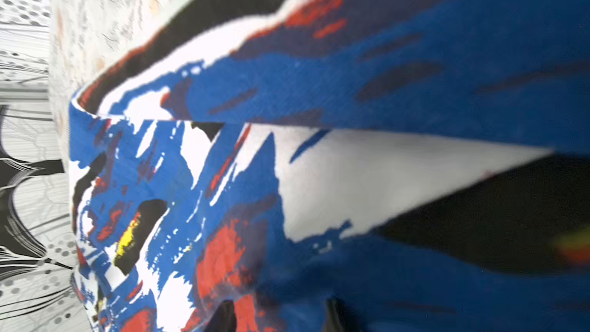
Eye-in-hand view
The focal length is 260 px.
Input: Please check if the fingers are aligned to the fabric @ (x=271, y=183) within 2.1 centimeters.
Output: no
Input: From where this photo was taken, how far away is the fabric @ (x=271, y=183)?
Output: around 10.1 centimeters
